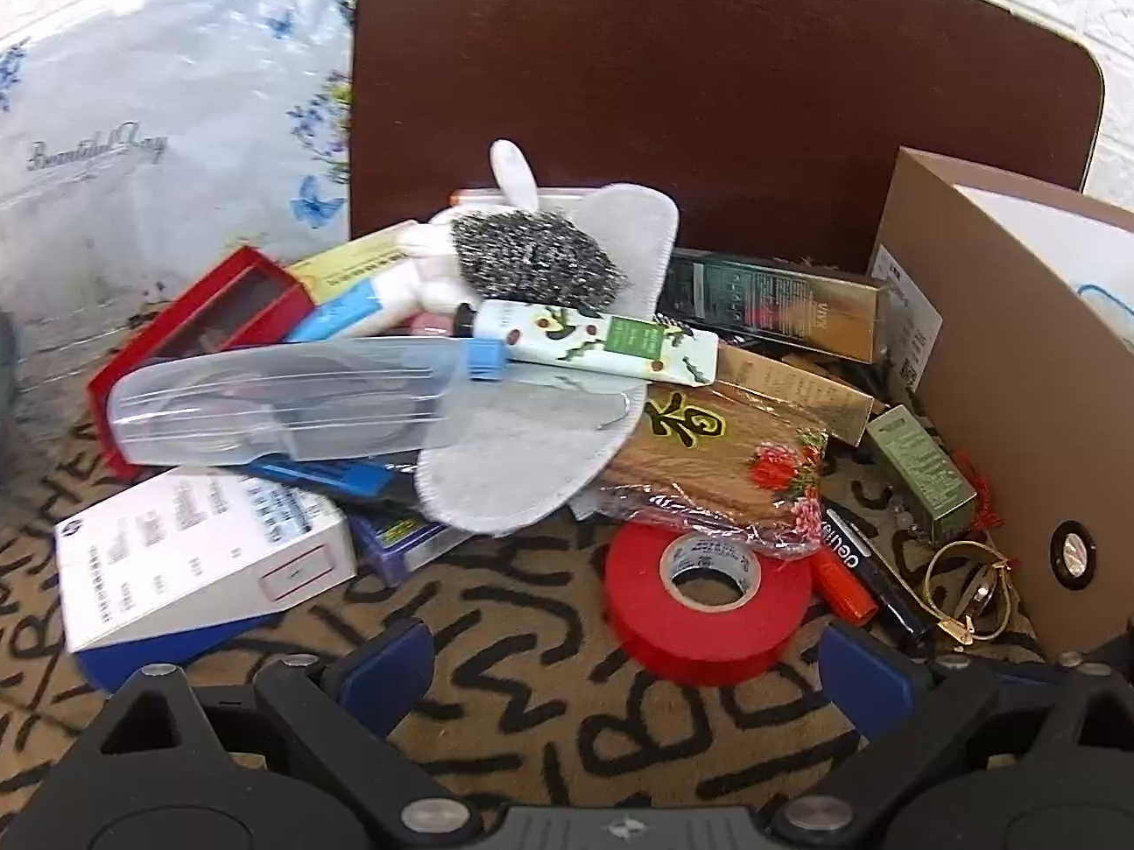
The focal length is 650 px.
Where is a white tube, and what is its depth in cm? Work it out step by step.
Position in the image: (601, 339)
Endpoints: (475, 324), (716, 359)
Size in pixels = √((716 - 475)² + (359 - 324)²) = 244 px
Actual size ≈ 10.0 cm
Depth = focal length × actual size / size in pixels = 650 × 10.0 / 244 = 26.6 cm
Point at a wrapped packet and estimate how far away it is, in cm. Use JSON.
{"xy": [723, 444], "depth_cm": 24.1}
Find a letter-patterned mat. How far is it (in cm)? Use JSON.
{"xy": [548, 715], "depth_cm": 19.5}
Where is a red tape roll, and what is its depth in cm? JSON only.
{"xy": [706, 593], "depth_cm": 23.1}
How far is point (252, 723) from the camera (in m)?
0.077
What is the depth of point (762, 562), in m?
0.225
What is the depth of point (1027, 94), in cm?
30.5
